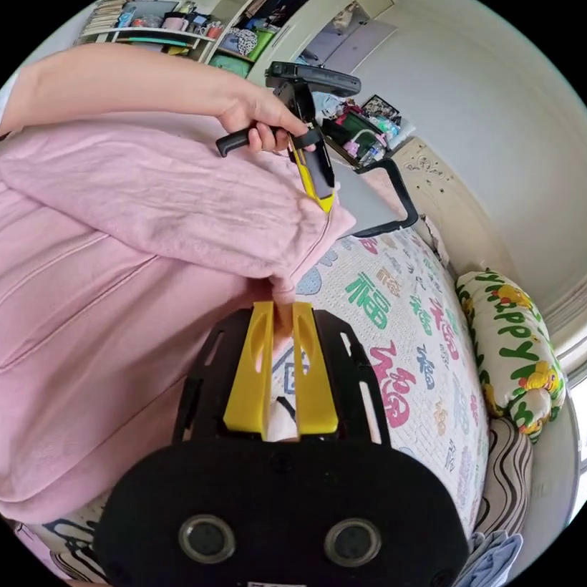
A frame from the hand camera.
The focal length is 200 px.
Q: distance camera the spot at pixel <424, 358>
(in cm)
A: 34.6
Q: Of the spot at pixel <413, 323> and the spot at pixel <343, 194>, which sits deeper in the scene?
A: spot at pixel <343, 194>
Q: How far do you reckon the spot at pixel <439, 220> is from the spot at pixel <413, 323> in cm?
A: 169.7
